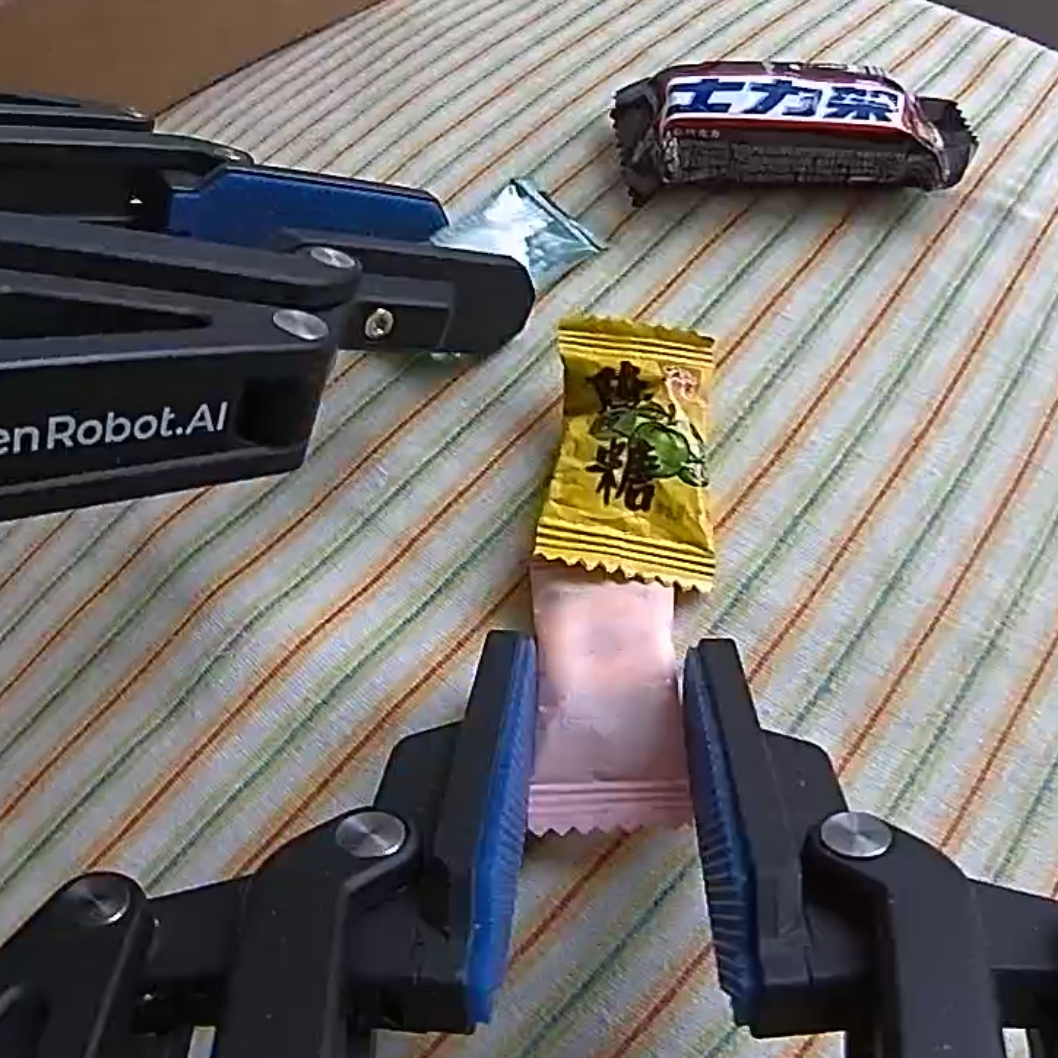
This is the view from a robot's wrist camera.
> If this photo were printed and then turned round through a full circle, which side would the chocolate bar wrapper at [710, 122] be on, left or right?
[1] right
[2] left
[1]
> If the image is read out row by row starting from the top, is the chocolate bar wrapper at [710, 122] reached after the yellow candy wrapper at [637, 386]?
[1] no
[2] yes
[1]
